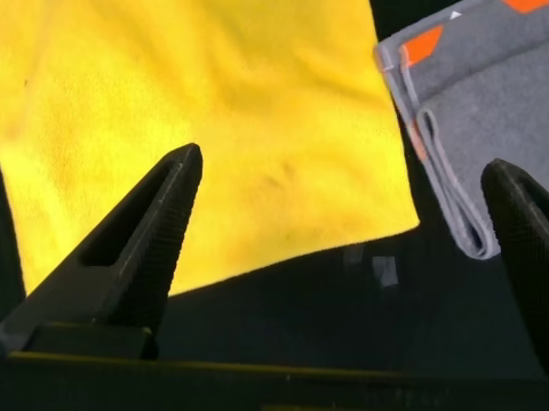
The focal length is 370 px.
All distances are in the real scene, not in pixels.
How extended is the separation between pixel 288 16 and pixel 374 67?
0.07 metres

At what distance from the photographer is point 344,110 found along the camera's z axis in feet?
0.89

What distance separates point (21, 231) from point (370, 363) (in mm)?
263

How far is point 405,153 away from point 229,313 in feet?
0.60

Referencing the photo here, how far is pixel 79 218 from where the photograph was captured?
0.819ft

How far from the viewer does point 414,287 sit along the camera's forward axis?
294 millimetres

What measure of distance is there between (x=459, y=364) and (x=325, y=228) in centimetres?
17.0

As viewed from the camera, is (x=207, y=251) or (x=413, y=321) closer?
(x=207, y=251)

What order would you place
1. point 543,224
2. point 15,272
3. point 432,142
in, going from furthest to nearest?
point 432,142
point 15,272
point 543,224

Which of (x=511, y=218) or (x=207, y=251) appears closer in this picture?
(x=511, y=218)

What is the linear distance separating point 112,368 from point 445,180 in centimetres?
28.4

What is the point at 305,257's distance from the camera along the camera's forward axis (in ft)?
0.91

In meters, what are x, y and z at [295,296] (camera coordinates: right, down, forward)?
(0.016, 0.068, 0.277)

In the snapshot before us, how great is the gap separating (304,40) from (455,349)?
0.28 metres

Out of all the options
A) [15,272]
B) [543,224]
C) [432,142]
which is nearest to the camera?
[543,224]

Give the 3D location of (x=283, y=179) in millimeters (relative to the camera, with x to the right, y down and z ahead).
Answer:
(7, -19, 267)

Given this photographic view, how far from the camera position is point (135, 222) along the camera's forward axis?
0.09 meters

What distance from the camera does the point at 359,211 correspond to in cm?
27.6

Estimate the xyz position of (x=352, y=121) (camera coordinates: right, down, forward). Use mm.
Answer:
(59, -63, 273)

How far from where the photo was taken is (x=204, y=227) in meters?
0.26

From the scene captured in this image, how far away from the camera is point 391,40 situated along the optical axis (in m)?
0.27

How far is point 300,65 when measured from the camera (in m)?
0.26
